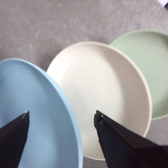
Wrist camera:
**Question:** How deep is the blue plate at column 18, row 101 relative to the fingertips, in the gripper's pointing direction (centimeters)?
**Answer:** approximately 10.2 cm

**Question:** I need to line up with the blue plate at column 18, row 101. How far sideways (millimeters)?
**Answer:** left by 67 mm

